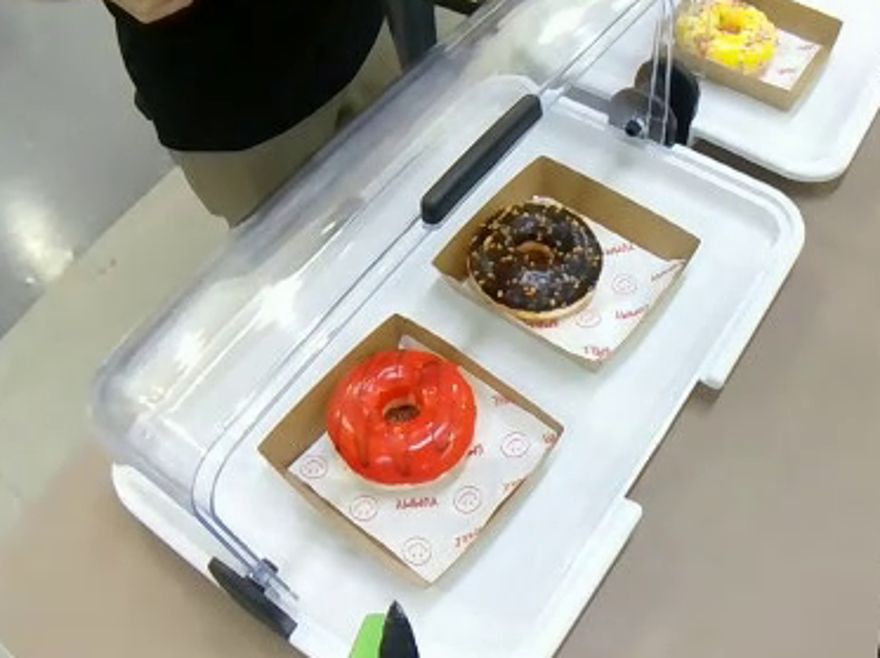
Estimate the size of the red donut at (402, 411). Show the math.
Real span ≈ 8.9 cm
Edges: (329, 417), (475, 417)
Apparent span = 475 - 329 = 146 px
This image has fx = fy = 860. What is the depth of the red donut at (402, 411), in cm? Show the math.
Depth = focal length · real span / apparent span = 860 · 8.9 / 146 = 52.4 cm
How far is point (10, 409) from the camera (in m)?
1.506
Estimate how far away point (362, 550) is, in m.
0.495
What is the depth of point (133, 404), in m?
0.362
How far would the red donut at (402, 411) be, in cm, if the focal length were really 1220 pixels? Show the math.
Depth = focal length · real span / apparent span = 1220 · 8.9 / 146 = 74.4 cm
